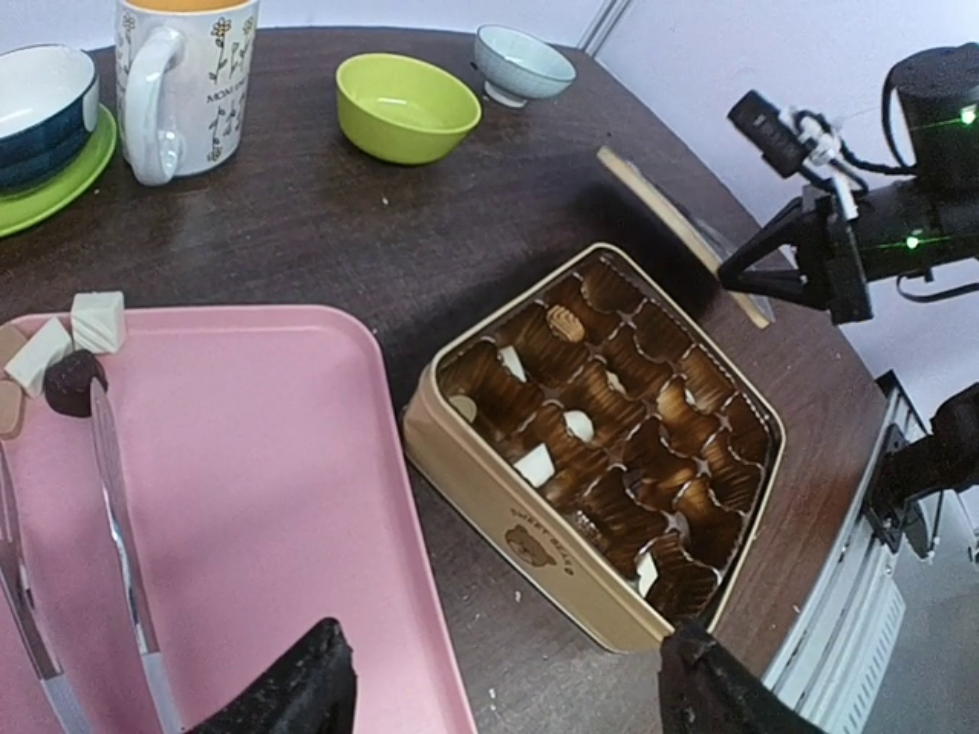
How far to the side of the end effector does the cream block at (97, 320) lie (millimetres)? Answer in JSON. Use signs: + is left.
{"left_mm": 191}
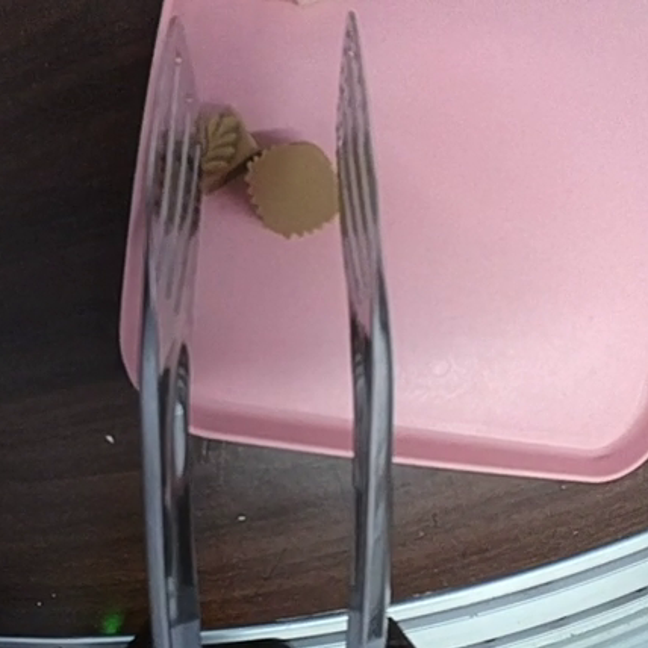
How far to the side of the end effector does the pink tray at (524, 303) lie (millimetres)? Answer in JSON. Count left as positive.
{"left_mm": -92}
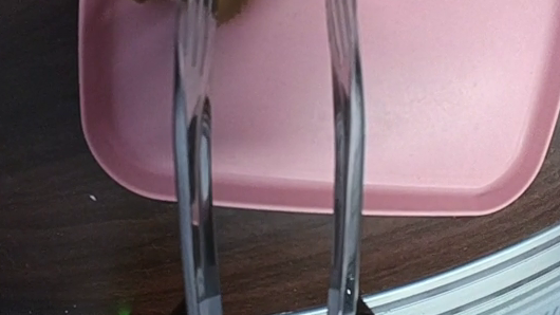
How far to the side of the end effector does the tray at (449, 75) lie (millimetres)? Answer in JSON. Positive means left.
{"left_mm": -78}
